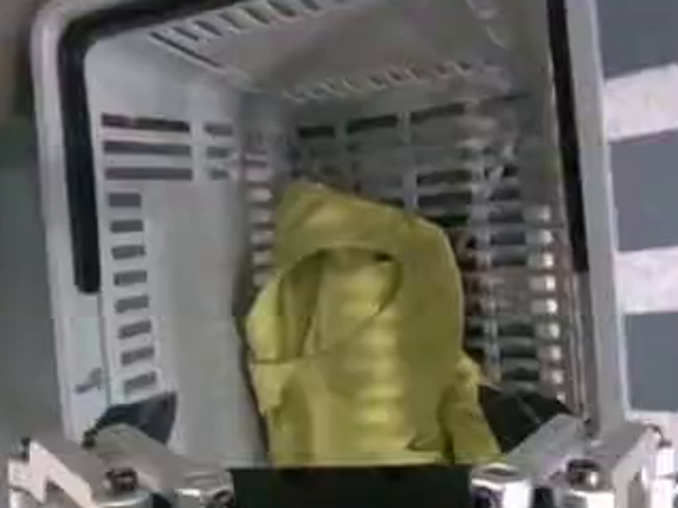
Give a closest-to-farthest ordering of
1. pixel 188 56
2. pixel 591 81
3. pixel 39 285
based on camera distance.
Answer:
pixel 591 81 < pixel 188 56 < pixel 39 285

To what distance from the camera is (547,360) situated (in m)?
0.48

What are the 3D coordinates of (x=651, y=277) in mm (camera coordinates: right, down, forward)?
(195, 15, 450)

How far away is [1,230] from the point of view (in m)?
0.68

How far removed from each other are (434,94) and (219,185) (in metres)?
0.16

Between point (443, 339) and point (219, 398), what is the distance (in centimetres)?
15.7

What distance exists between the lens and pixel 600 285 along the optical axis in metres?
0.27

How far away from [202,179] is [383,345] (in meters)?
0.16

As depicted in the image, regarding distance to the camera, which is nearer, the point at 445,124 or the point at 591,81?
the point at 591,81

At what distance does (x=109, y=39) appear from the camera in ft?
1.22

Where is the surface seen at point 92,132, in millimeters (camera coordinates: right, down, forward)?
(-136, -67, 378)

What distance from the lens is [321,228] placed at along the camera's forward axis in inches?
17.81

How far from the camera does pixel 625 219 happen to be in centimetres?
45.3

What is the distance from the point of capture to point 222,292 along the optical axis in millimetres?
486

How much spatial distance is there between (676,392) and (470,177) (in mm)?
189

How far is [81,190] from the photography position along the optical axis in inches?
14.65

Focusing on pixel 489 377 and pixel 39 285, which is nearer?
pixel 489 377

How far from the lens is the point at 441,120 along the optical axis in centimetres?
49.9

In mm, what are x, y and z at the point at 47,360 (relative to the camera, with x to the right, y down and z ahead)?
(-282, 103, 665)

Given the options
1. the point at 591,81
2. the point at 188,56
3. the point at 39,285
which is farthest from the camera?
the point at 39,285

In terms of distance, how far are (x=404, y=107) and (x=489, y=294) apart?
146 millimetres

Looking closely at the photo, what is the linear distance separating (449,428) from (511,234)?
0.14 m

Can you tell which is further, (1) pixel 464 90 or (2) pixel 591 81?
(1) pixel 464 90
